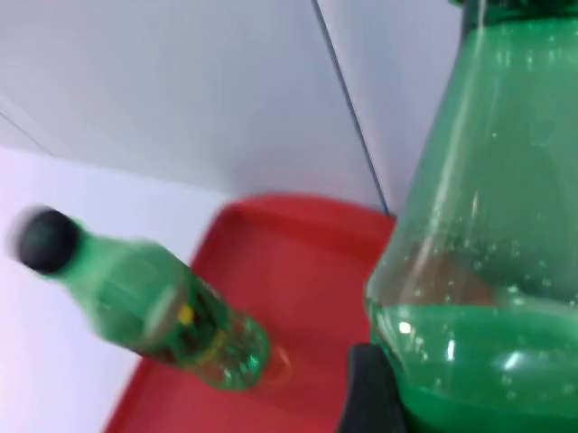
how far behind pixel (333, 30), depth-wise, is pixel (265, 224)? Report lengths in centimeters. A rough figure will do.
26
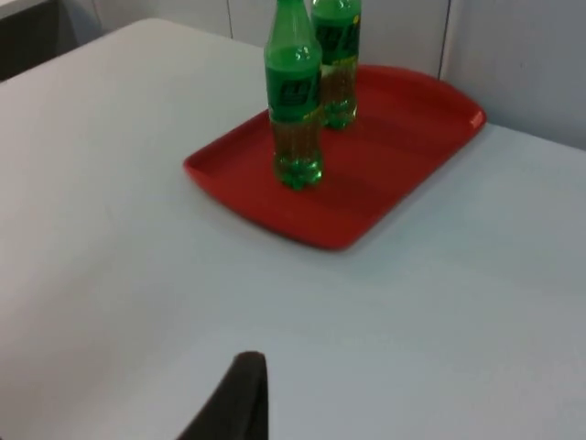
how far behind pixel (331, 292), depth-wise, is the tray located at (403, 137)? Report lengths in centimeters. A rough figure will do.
20
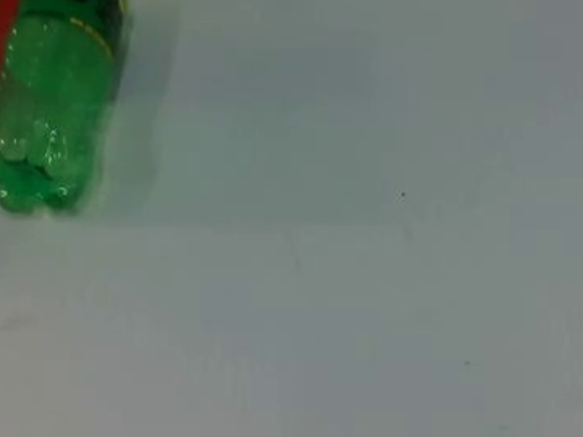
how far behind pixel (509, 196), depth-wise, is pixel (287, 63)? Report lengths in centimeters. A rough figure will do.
9
